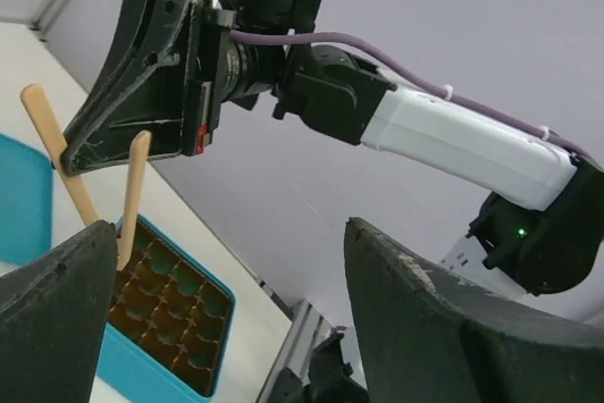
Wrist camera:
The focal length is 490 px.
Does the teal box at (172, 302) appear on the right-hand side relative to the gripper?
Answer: nope
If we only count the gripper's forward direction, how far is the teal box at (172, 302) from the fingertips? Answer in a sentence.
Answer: The axial distance from the jaws to the teal box at (172, 302) is 0.151 m.
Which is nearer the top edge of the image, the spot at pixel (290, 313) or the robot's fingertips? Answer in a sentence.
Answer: The robot's fingertips are nearer the top of the image than the spot at pixel (290, 313).
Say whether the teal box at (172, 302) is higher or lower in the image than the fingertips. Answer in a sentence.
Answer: The teal box at (172, 302) is lower in the image.
